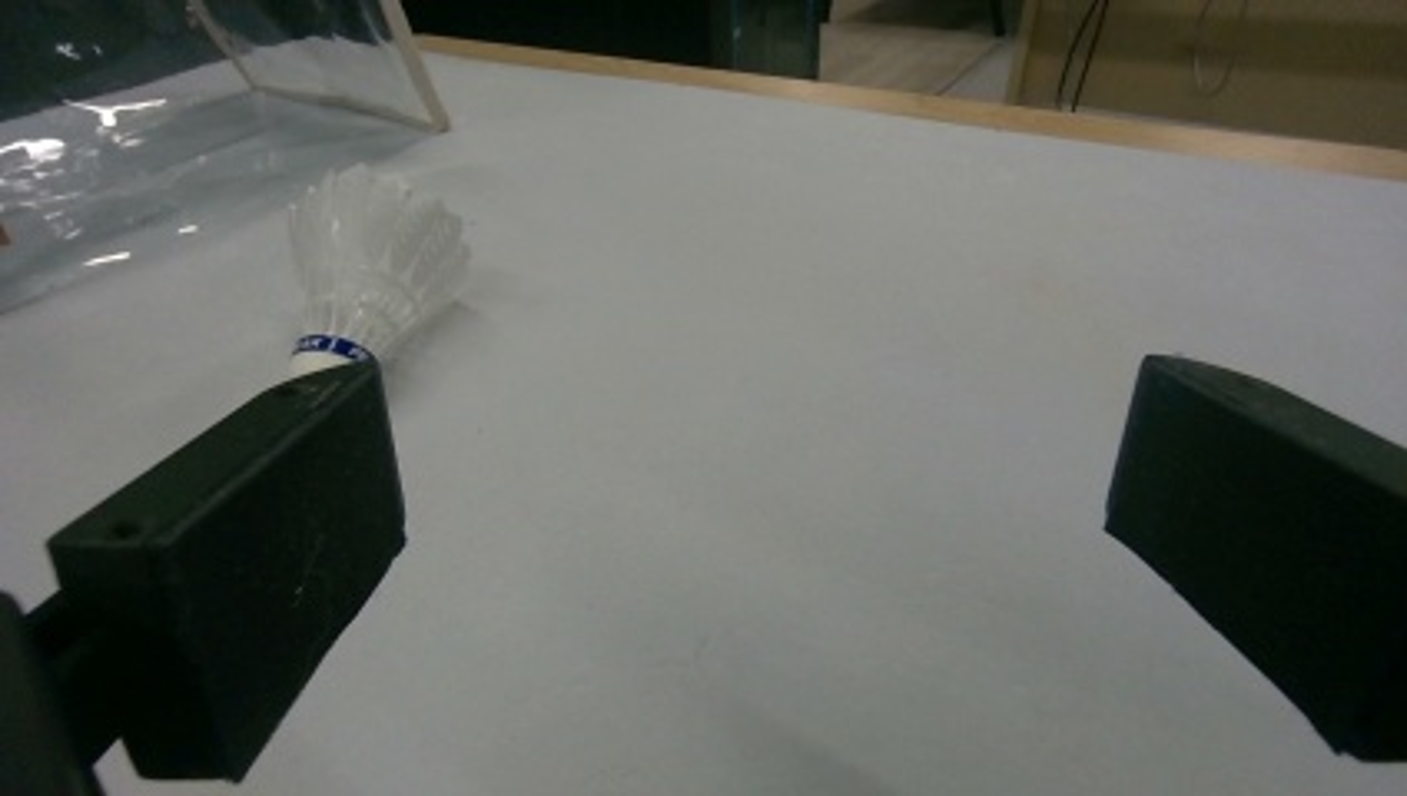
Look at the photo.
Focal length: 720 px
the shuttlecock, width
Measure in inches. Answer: 2.2 inches
